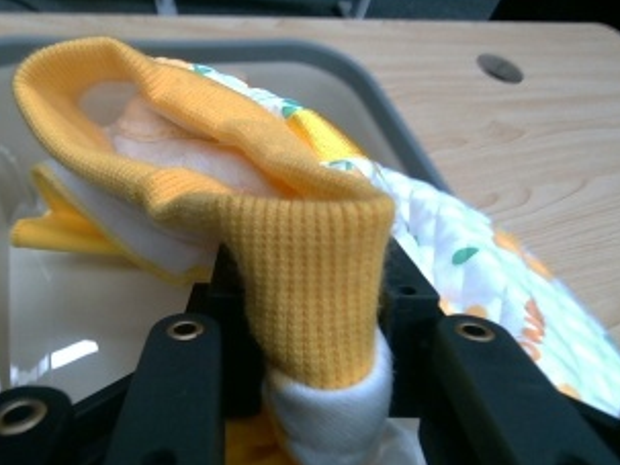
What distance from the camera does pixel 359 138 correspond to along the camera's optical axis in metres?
0.23

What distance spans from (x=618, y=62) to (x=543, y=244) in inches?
13.90

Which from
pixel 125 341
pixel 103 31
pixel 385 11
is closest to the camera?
pixel 125 341

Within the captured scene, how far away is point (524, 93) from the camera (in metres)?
0.45

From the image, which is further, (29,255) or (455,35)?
(455,35)

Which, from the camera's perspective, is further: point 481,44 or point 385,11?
point 385,11

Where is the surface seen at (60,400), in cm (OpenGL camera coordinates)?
(-3.4, -2.3, -5.7)

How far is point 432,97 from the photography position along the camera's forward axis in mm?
398

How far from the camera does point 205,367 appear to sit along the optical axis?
63 mm

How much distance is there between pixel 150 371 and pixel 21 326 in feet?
0.54

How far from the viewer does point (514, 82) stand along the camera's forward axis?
1.482 feet

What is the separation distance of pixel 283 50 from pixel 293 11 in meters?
1.62

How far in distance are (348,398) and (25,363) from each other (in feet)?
0.55

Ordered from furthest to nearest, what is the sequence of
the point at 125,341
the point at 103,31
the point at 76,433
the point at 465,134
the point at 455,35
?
the point at 455,35 → the point at 465,134 → the point at 103,31 → the point at 125,341 → the point at 76,433

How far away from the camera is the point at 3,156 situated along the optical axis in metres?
0.19

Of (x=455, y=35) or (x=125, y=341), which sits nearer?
(x=125, y=341)

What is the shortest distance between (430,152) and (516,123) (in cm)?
11.0

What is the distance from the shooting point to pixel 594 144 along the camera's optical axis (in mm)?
423

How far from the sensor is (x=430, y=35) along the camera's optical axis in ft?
1.53

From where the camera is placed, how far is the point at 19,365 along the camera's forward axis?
17.5cm

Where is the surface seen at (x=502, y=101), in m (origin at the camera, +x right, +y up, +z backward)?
(0.173, 0.119, -0.424)

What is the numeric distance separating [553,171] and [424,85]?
0.417ft

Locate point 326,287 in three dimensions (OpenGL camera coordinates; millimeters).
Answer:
(2, -8, -67)
